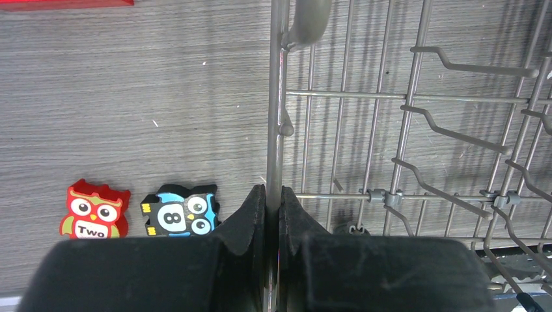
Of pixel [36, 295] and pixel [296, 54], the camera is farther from pixel [296, 54].
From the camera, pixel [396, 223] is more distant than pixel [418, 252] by 0.266 metres.
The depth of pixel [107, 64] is 0.233 metres.
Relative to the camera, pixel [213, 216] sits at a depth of 0.265 metres.
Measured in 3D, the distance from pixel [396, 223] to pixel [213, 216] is 0.191 metres.
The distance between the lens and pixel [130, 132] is 0.253 metres.
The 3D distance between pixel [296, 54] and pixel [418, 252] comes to 0.228 metres.
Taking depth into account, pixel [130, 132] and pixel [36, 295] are 0.248 metres apart.
